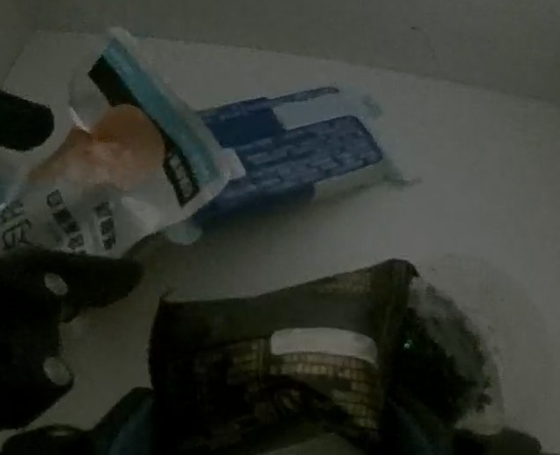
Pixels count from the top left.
**Question:** Is the gap between the camera and the spot at column 361, row 176 smaller than 10 cm?
**Answer:** no

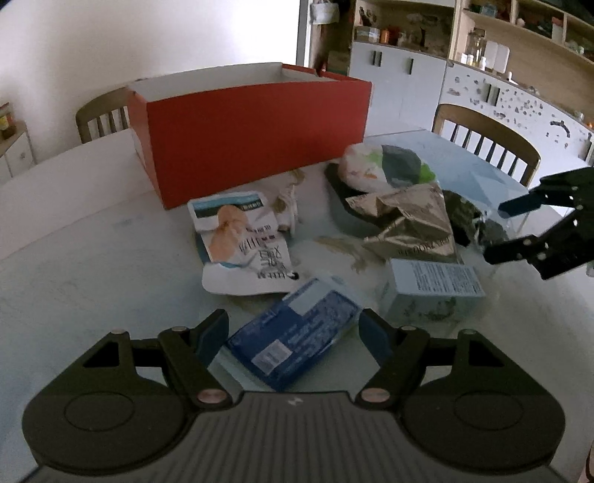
**Question:** Is the gap between the camera and the spot at column 502, row 298 smaller than 14 cm?
**Answer:** no

